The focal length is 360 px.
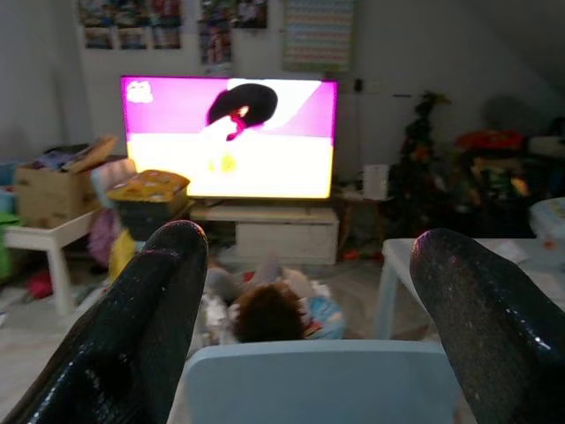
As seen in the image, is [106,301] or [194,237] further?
[194,237]

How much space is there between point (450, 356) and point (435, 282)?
1.7 centimetres

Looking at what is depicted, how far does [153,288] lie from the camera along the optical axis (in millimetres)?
67

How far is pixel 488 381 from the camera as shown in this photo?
68mm

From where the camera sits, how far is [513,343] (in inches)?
2.46

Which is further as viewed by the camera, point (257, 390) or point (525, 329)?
point (257, 390)

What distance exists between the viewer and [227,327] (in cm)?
105.9

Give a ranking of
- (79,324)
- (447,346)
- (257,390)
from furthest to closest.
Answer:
(257,390) > (447,346) > (79,324)

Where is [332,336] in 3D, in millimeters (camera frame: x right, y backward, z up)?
(133, -1015, -356)

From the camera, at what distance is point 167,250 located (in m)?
0.079

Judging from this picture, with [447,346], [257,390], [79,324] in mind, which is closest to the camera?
[79,324]

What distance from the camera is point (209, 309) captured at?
1.166 meters

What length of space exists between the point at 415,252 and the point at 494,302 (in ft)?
0.115

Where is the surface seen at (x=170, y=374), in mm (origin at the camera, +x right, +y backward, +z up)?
(-23, -71, -33)

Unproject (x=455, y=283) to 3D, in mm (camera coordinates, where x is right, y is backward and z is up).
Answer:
(38, -80, -16)

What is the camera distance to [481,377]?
70 millimetres

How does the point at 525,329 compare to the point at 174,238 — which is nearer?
the point at 525,329

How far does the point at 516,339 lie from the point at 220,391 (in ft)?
1.583

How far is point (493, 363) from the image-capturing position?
2.63 inches

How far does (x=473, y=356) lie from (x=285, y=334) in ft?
3.098

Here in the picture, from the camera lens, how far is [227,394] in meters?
0.475
